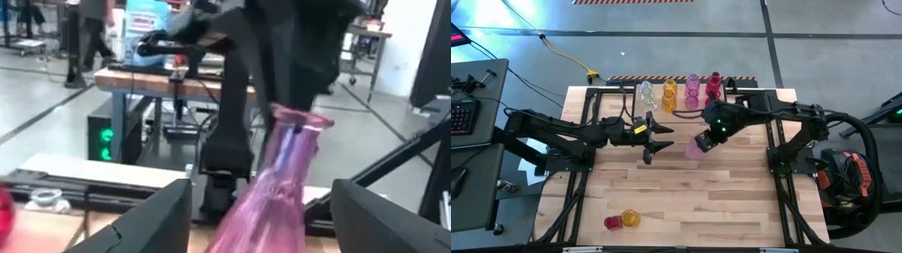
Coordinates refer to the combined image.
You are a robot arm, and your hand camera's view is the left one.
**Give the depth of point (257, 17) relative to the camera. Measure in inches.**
roughly 8.4 in

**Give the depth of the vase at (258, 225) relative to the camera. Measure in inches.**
roughly 7.2 in

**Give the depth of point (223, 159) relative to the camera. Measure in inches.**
roughly 23.4 in

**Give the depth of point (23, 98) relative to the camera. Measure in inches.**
roughly 142.0 in

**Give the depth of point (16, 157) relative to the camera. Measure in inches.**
roughly 98.4 in

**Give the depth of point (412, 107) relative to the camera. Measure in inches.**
roughly 185.0 in

